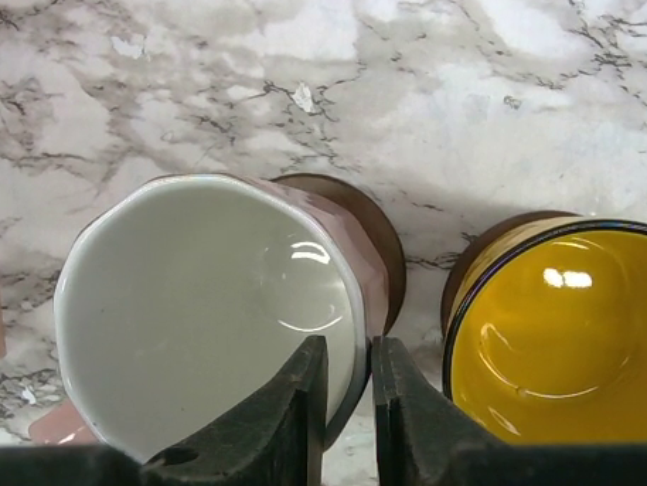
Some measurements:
**Camera distance of the yellow cup at (600, 332)?
[A] 0.02 meters [B] 0.05 meters [C] 0.11 meters [D] 0.22 meters**
D

**Which one is deeper in the image, the spot at (89, 396) or the pink cup at (204, 318)?
[A] the pink cup at (204, 318) [B] the spot at (89, 396)**
A

**Not the pixel distance, the real one: how far is the pink cup at (204, 318) from the spot at (121, 41)?
[A] 0.04 meters [B] 0.15 meters [C] 0.31 meters [D] 0.08 meters**
B

**Given the spot at (121, 41) and the spot at (518, 115), return the one closer to the camera.
[A] the spot at (518, 115) [B] the spot at (121, 41)**
A

**What's farther from the viewpoint: the spot at (23, 166) or the spot at (365, 9)?
[A] the spot at (23, 166) [B] the spot at (365, 9)**
A

**Is the camera more than 0.18 meters away from the spot at (405, 7)?
[A] Yes [B] No**
A

**Depth reading at the spot at (491, 413)?
[A] 0.21 meters [B] 0.15 meters [C] 0.10 meters**
A

